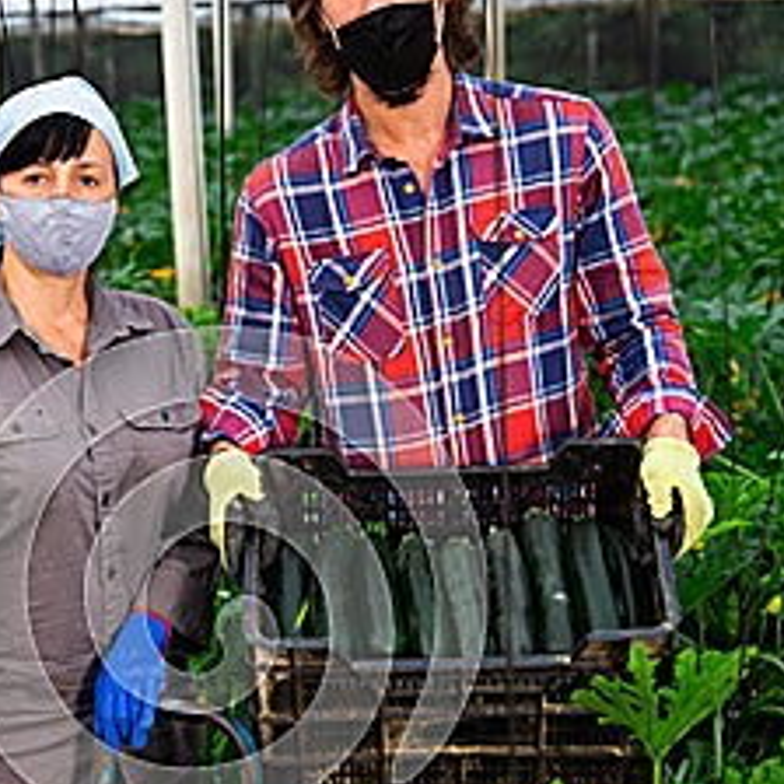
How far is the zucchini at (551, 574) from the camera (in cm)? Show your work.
Edges: (536, 509), (562, 654)
Real size ≈ 21.0 cm
Size in the image = √((562 - 536)² + (654 - 509)²) = 147 px
Focal length ≈ 2090 px
Distance from the camera = focal length · real size / size in the image = 2090 · 21.0 / 147 = 298.6 cm
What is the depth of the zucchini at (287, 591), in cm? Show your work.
Edges: (288, 546), (285, 638)
Real size ≈ 13.2 cm
Size in the image = √((288 - 285)² + (638 - 546)²) = 92 px
Distance from the camera = focal length · real size / size in the image = 2090 · 13.2 / 92 = 299.9 cm
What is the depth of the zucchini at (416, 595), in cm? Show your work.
Edges: (409, 533), (428, 655)
Real size ≈ 17.6 cm
Size in the image = √((428 - 409)² + (655 - 533)²) = 123 px
Distance from the camera = focal length · real size / size in the image = 2090 · 17.6 / 123 = 299.1 cm
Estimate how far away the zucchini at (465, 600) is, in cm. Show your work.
Edges: (461, 535), (462, 662)
Real size ≈ 17.8 cm
Size in the image = √((462 - 461)² + (662 - 535)²) = 127 px
Distance from the camera = focal length · real size / size in the image = 2090 · 17.8 / 127 = 292.9 cm
